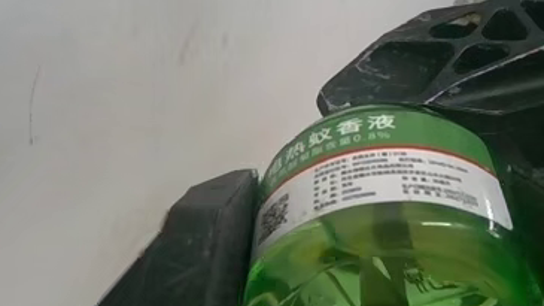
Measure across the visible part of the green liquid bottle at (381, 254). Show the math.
Physical size: about 3.5 cm
Endpoints: (254, 254), (522, 254)
Size in the image = 522 - 254 = 268 px
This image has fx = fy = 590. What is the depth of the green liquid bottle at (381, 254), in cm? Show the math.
Depth = focal length * physical size / size in the image = 590 * 3.5 / 268 = 7.7 cm
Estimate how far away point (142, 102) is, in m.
0.315
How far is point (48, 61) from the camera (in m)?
0.261
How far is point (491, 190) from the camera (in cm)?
8.1
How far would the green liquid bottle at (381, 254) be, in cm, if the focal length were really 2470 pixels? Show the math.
Depth = focal length * physical size / size in the image = 2470 * 3.5 / 268 = 32.3 cm
